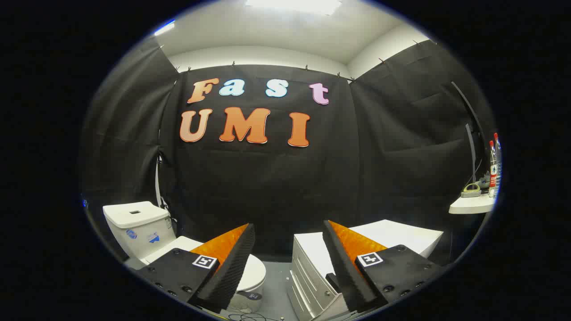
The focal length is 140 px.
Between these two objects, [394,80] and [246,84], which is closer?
[394,80]

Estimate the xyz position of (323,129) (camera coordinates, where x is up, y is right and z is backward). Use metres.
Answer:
(0.331, 0.285, -1.170)

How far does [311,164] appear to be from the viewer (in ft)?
3.734

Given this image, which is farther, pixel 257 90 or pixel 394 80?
pixel 257 90

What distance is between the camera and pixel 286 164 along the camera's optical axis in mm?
1118

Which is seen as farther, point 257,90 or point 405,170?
point 257,90

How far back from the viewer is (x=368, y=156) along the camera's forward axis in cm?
111.0

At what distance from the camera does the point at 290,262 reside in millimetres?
1014

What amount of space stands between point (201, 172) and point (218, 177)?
0.176 m

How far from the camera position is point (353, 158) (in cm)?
117.9

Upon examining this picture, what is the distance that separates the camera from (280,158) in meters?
1.117

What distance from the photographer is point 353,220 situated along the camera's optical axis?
1.147 metres

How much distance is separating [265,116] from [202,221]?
48.69 inches

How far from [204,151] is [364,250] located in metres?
1.272

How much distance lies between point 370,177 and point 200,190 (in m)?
1.471

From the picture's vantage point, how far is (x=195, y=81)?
1.059 m

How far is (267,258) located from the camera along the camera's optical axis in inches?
40.40

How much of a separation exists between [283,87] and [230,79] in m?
0.562

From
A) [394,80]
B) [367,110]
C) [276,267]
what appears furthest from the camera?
[367,110]

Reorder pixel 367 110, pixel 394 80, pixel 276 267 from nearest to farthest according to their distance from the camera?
1. pixel 394 80
2. pixel 276 267
3. pixel 367 110

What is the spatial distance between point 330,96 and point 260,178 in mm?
1081

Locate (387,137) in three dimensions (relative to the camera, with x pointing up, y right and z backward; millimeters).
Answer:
(228, 765, -911)

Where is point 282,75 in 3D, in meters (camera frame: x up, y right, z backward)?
(1.004, -0.070, -1.173)
